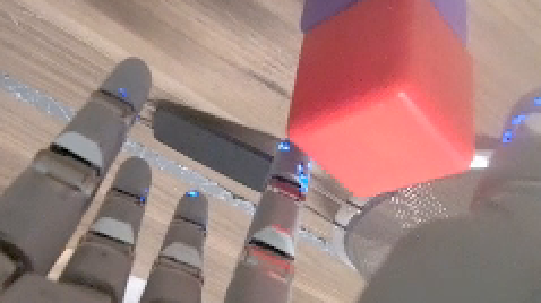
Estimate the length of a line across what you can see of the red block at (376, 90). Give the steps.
True size ≈ 5.3 cm
Edge pixels: (332, 16), (429, 180)
Size in pixels = √((429 − 332)² + (180 − 16)²) = 191 px
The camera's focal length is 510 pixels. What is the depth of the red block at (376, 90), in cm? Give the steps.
Distance = focal length × true size ÷ size in pixels = 510 × 5.3 ÷ 191 = 14.2 cm
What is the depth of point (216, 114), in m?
0.294
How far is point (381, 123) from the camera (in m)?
0.135
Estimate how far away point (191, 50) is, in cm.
25.5
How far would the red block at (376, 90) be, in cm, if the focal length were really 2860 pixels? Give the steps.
Distance = focal length × true size ÷ size in pixels = 2860 × 5.3 ÷ 191 = 79.4 cm
